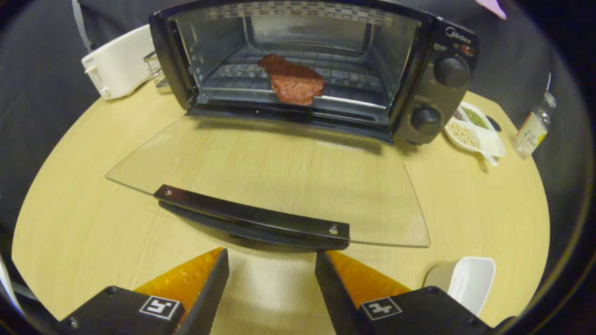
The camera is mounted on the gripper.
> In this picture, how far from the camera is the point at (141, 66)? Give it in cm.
35.2 cm
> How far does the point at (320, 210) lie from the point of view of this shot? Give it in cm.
20.6 cm
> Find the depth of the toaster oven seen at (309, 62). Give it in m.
0.326 m
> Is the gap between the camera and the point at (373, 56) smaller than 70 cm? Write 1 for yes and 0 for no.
1
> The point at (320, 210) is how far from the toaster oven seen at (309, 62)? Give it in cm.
28.3 cm
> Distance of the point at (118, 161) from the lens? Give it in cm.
24.1 cm
